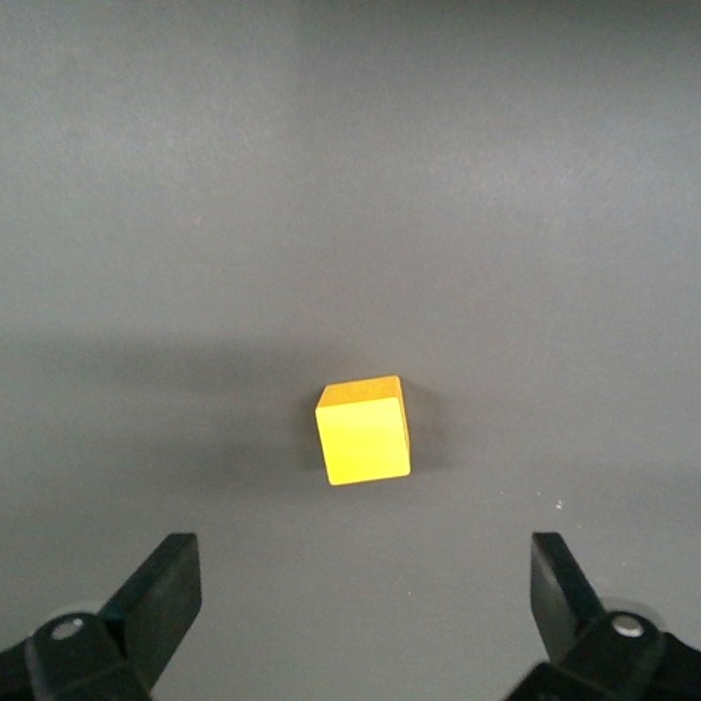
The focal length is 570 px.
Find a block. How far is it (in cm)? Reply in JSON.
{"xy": [364, 431], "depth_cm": 33.2}
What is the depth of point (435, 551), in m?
0.41
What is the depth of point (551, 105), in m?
0.34
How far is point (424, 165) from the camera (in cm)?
34.8
